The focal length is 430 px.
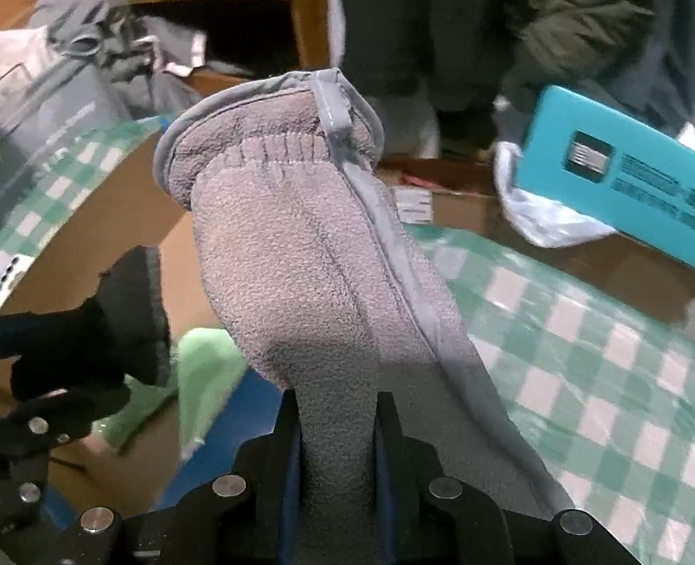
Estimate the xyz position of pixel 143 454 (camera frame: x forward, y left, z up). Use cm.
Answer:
(31.2, 17.0, -14.3)

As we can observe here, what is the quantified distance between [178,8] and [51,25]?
0.343m

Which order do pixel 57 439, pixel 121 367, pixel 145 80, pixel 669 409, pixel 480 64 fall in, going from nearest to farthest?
pixel 57 439 < pixel 121 367 < pixel 669 409 < pixel 480 64 < pixel 145 80

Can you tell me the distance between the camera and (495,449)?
0.454 ft

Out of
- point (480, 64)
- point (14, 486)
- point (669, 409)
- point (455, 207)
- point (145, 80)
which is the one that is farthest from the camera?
point (145, 80)

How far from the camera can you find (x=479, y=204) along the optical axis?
70.3cm

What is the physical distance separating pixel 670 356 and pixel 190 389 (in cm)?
42.1

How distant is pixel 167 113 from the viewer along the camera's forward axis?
33.86 inches

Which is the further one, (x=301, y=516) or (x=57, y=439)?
(x=57, y=439)

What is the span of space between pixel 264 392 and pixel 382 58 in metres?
0.462

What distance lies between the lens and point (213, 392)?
33.1 cm

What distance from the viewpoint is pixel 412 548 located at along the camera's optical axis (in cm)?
6.3

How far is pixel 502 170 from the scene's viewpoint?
503 millimetres

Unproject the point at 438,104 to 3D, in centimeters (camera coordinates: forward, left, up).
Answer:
(55.5, -12.6, 24.7)

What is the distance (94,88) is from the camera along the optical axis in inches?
22.00

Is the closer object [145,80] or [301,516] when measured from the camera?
[301,516]

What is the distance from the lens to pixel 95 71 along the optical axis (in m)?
0.547

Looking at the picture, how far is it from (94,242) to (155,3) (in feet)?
2.806

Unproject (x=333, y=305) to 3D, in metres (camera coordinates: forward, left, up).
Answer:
(0.121, 0.004, -0.007)

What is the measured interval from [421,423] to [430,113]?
783 mm

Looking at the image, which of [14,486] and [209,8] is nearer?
[14,486]

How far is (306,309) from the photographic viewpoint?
118mm

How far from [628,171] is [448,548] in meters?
0.486
